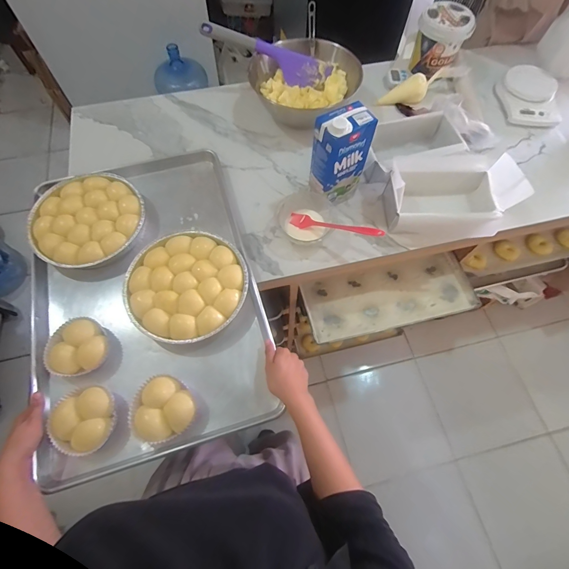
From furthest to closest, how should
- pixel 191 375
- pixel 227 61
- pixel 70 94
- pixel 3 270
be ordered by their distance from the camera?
pixel 227 61
pixel 70 94
pixel 3 270
pixel 191 375

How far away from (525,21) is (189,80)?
1.349m

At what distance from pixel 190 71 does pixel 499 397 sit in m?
1.977

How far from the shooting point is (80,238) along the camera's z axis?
1.977 feet

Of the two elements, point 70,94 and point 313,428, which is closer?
point 313,428

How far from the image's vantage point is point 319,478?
16.60 inches

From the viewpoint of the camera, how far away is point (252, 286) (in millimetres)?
585

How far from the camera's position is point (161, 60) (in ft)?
4.861

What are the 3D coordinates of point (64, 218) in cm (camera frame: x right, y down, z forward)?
(-42.5, -12.7, 61.4)

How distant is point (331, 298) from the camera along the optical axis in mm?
775

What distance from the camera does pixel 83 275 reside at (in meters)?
0.606

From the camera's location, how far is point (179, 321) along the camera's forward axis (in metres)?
0.551

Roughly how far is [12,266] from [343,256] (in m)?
1.480

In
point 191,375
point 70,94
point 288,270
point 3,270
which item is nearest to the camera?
point 191,375

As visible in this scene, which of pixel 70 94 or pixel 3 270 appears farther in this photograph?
pixel 70 94

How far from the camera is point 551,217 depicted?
71.0 cm

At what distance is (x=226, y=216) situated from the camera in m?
0.685

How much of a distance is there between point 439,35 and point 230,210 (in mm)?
667

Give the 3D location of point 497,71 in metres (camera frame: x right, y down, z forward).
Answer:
(0.573, -0.573, 0.854)

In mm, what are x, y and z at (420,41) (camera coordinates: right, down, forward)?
(353, -630, 826)

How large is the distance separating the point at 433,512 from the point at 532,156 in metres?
1.183

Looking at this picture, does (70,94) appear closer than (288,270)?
No

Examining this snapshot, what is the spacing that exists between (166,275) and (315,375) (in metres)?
0.850
